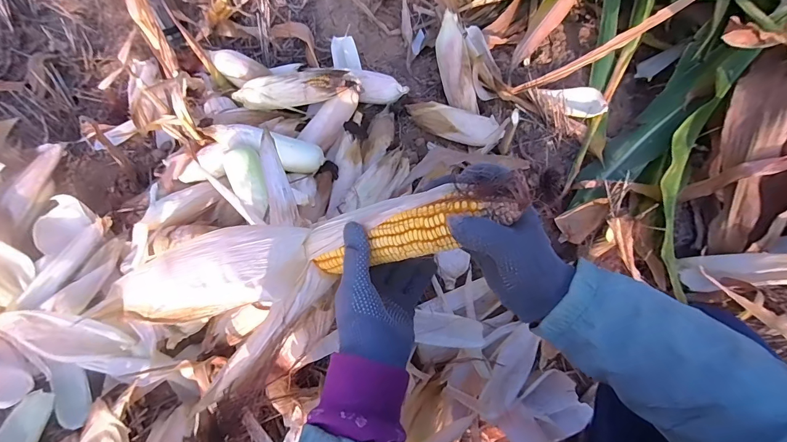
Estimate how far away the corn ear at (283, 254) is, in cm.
32.6
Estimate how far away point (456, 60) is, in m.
0.842
